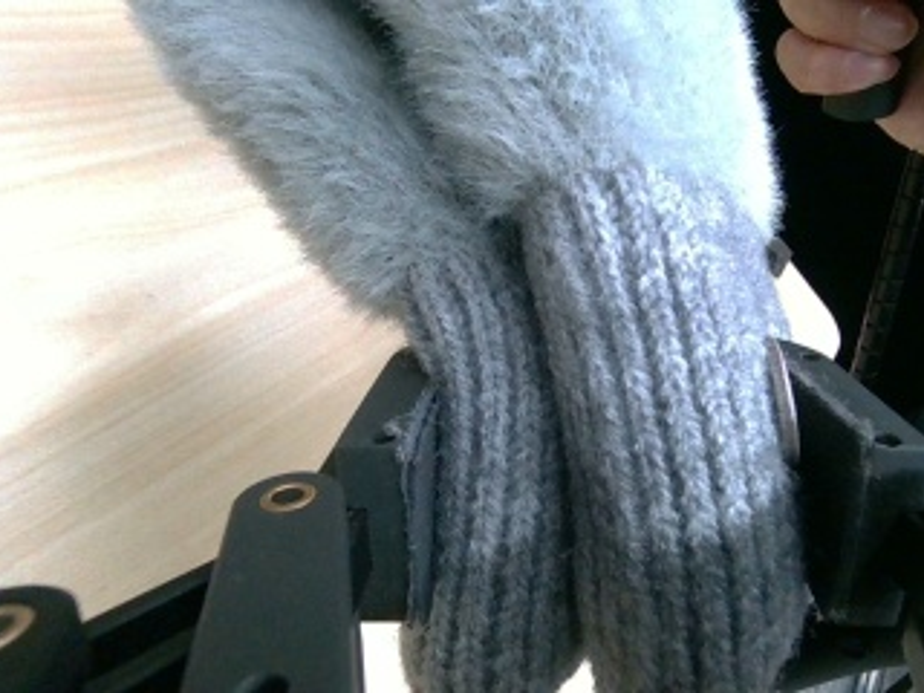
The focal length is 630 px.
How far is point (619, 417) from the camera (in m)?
0.075
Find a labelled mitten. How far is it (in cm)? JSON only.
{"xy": [278, 64], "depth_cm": 8.5}
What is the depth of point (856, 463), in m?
0.070
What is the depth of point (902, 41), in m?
0.180
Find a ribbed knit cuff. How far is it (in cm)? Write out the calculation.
Pixel: (645, 252)
Edge pixels: (566, 449), (768, 418)
Apparent size = √((768 - 566)² + (449 - 418)²) = 204 px
True size ≈ 2.5 cm
Depth = focal length · true size / apparent size = 630 · 2.5 / 204 = 7.7 cm
